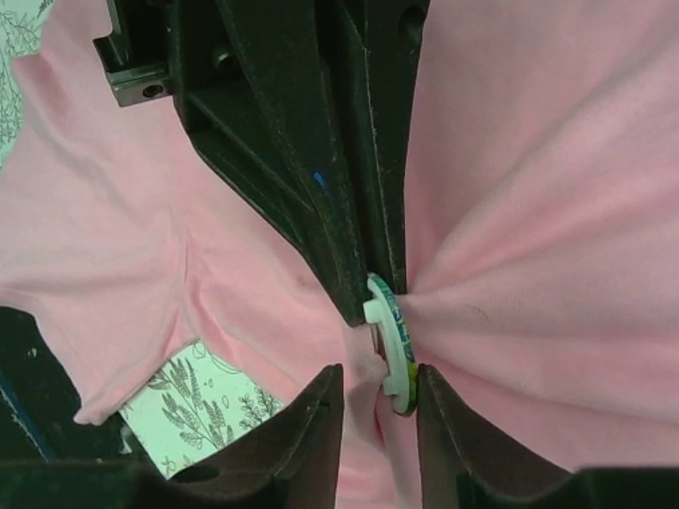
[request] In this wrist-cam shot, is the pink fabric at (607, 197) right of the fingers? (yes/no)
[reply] Yes
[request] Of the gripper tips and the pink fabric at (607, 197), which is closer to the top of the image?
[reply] The pink fabric at (607, 197) is nearer the top of the image than the gripper tips.
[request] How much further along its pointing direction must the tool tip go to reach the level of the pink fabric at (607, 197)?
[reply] The pink fabric at (607, 197) is 50mm ahead.
